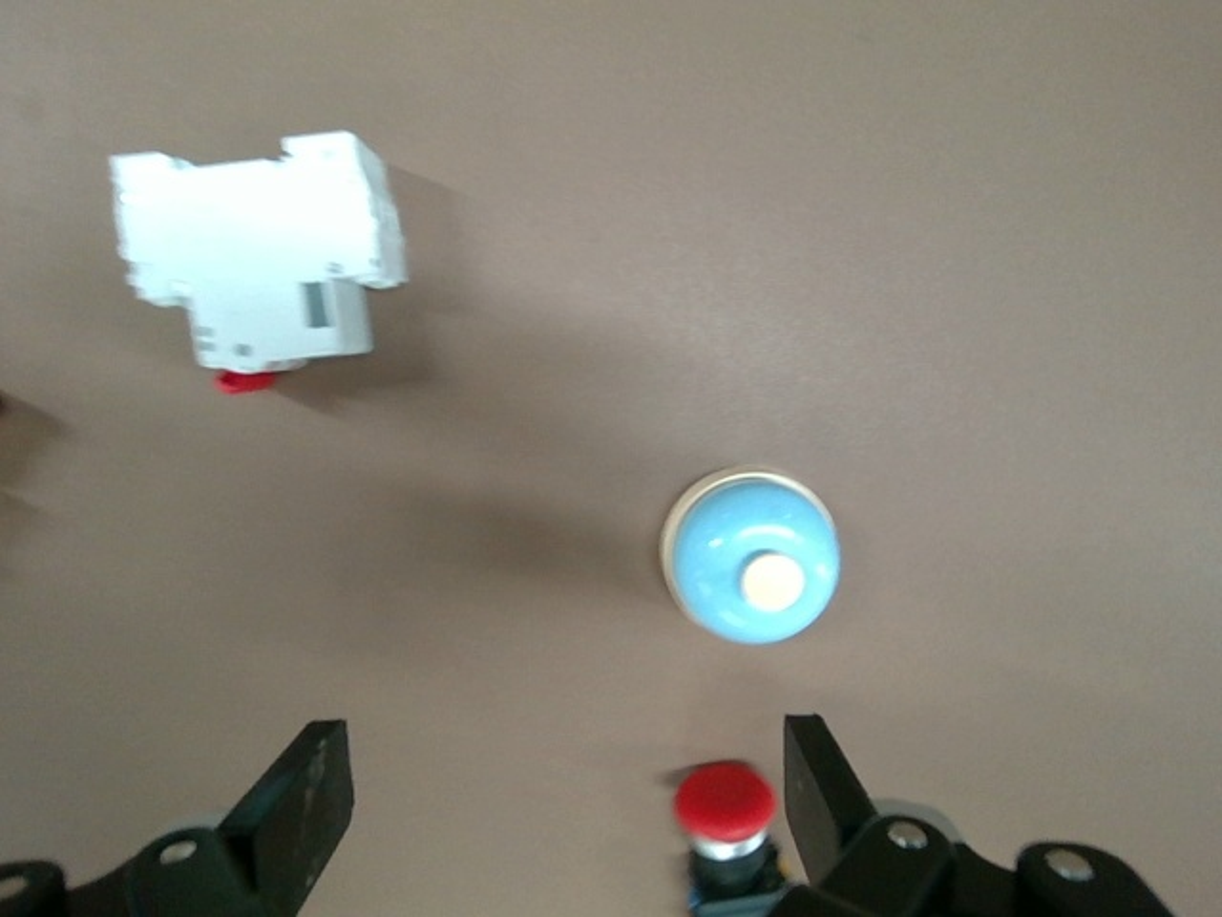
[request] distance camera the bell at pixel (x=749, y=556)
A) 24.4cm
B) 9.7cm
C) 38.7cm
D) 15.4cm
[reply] A
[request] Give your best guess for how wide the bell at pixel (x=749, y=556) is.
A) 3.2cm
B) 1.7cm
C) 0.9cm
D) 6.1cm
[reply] D
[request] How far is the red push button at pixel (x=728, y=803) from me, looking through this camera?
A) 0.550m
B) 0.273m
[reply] B
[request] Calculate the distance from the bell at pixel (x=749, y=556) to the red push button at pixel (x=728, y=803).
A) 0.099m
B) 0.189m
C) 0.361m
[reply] A
